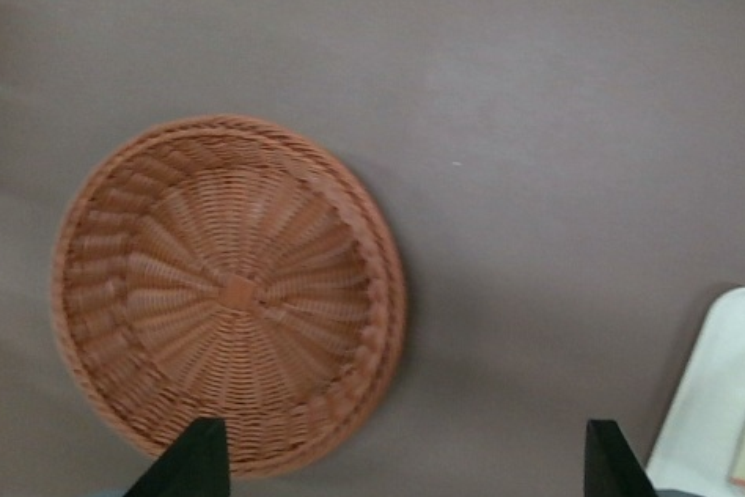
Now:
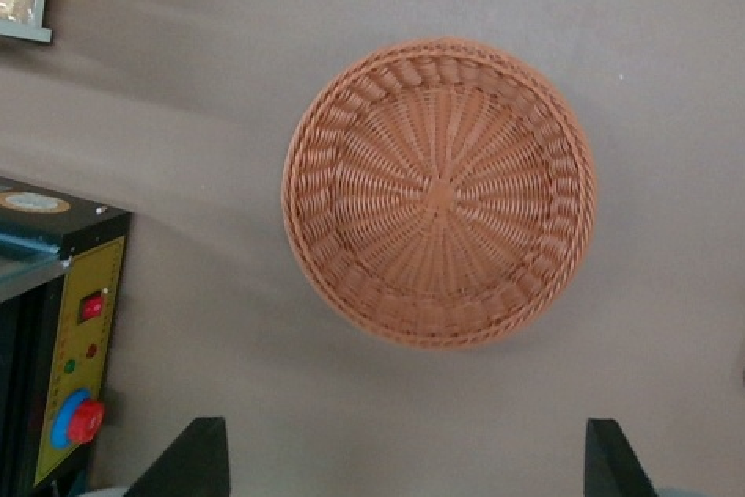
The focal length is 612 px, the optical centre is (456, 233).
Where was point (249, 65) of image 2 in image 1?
[45, 138]
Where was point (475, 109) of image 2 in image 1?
[282, 196]
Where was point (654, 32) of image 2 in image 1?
[494, 113]
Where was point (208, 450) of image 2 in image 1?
on the gripper
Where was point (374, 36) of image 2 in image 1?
[179, 111]
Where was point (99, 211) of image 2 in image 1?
out of view
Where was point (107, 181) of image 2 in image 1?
out of view
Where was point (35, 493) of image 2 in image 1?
out of view
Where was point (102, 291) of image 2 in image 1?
out of view
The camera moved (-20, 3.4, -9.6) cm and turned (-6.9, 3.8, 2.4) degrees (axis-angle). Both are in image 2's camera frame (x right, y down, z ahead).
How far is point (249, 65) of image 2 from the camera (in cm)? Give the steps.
Same point in image 1: (45, 138)
Lens distortion: small
Without the rotation = (45, 138) rotated by (6.9, -3.8, -2.4) degrees = (-34, 74)
Parallax in x = -34 - 249 = -283 px
Pixels from centre = -34 - 456 = -490 px
Depth = (focal length * move right - pixels from centre * move ahead) / parallax = (612 * (-20) - (-490) * (-9.6)) / (-283) = (-12240 - 4704) / (-283) = -16944 / (-283) = 59.9 cm
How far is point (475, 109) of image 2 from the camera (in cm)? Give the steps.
Same point in image 1: (282, 196)
Lens distortion: small
Without the rotation = (282, 196) rotated by (6.9, -3.8, -2.4) degrees = (231, 128)
Parallax in x = 231 - 475 = -244 px
Pixels from centre = 231 - 456 = -225 px
Depth = (focal length * move right - pixels from centre * move ahead) / parallax = (612 * (-20) - (-225) * (-9.6)) / (-244) = (-12240 - 2160) / (-244) = -14400 / (-244) = 59.0 cm
